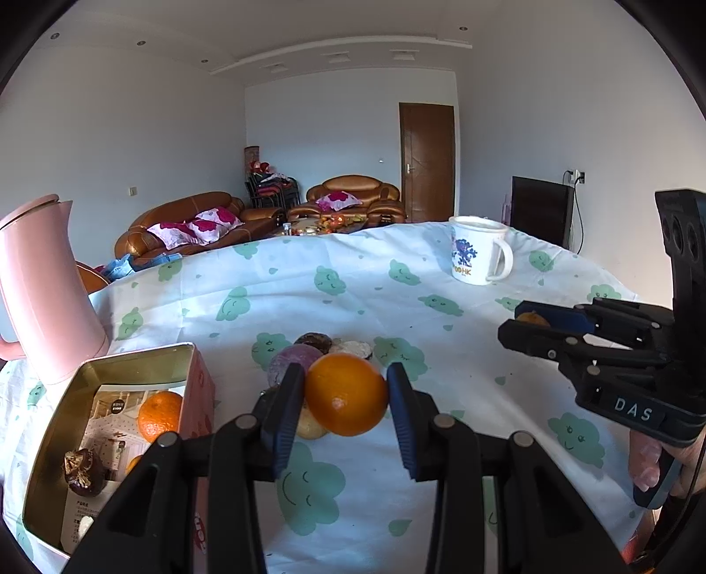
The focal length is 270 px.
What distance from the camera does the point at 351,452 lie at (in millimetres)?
164

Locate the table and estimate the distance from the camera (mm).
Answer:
(441, 353), 252 mm

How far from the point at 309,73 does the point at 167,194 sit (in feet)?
9.83

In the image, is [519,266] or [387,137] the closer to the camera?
[519,266]

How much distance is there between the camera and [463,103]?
9.772ft

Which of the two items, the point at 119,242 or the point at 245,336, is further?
the point at 119,242

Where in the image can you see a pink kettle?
(44,287)

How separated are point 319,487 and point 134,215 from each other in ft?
9.93

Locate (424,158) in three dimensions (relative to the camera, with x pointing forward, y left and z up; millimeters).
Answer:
(3724, -1257, 2281)

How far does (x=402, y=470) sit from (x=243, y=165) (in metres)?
4.79

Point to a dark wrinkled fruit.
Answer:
(83, 472)

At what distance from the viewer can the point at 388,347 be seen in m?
0.27

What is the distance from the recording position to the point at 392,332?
289mm

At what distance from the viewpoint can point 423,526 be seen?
0.362ft

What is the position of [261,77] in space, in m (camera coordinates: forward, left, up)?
(3.140, 1.378, 3.689)

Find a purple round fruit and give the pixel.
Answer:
(288, 358)

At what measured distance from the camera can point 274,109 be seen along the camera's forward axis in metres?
3.58

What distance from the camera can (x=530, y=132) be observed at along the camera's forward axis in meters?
1.73

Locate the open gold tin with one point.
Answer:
(67, 397)

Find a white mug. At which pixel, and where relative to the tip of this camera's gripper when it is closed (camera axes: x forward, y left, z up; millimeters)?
[478,253], offset (237, -200, 108)

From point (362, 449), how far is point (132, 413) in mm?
210

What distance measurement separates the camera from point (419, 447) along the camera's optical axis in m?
0.07

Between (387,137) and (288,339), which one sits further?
(387,137)
